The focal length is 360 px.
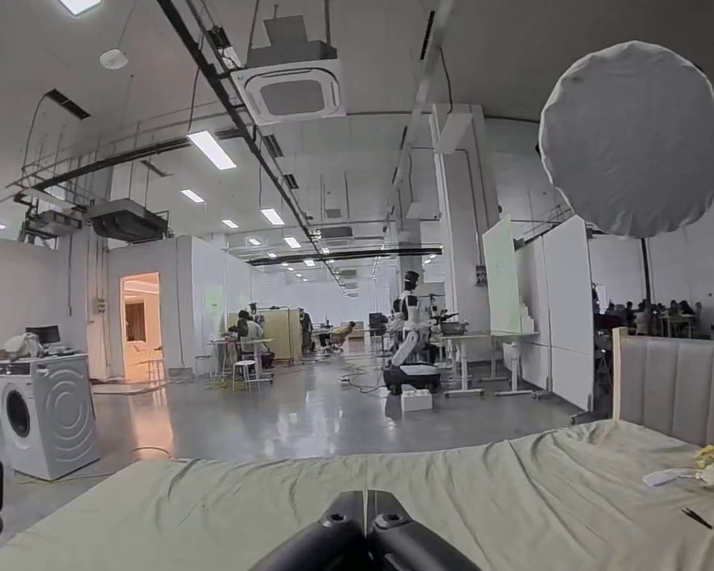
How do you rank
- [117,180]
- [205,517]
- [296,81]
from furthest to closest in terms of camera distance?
[117,180], [296,81], [205,517]

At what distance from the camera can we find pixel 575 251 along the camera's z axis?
2.850 metres

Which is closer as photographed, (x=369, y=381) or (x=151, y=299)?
(x=369, y=381)

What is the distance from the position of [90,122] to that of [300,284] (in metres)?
5.887

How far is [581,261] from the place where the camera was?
2.741m

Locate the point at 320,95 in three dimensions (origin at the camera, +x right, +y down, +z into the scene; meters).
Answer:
(-0.376, -1.975, 3.419)

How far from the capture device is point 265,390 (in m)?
5.364

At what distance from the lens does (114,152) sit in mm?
6440

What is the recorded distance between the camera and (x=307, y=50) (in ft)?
9.764

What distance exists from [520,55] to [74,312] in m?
9.771

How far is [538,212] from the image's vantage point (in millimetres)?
7664

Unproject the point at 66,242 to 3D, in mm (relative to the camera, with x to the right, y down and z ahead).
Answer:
(-6392, -1196, 6327)

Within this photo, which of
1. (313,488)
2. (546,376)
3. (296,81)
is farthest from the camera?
(546,376)

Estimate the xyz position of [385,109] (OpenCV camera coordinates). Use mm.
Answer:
(552, -3571, 6792)

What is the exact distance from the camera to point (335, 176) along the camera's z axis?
921.3 cm

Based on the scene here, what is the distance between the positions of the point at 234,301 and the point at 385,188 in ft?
15.551

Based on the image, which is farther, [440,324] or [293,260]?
[293,260]

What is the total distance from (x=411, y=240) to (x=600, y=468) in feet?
25.686

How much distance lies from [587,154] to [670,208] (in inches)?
17.02

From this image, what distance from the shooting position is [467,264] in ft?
20.808

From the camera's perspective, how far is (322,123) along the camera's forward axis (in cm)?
714.6

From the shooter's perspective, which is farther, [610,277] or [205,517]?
[610,277]

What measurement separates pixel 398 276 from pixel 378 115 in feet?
11.587
